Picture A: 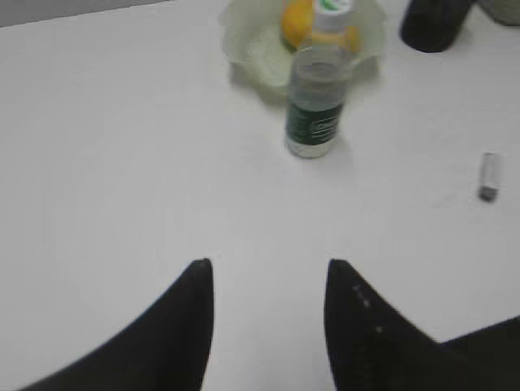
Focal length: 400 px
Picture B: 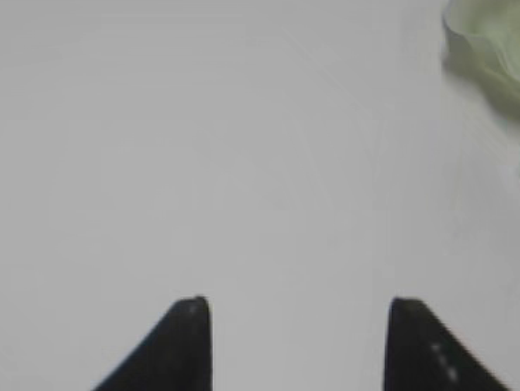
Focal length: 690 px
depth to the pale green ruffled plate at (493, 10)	59 centimetres.
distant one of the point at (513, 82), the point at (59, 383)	The point at (513, 82).
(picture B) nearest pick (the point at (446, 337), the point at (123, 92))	The point at (446, 337).
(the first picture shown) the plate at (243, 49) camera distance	53 centimetres.
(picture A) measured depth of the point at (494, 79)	51 centimetres.
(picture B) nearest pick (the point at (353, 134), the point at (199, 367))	The point at (199, 367).
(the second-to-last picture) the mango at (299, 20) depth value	51 centimetres.
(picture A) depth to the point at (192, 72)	53 centimetres.
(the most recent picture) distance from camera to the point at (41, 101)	52 centimetres.
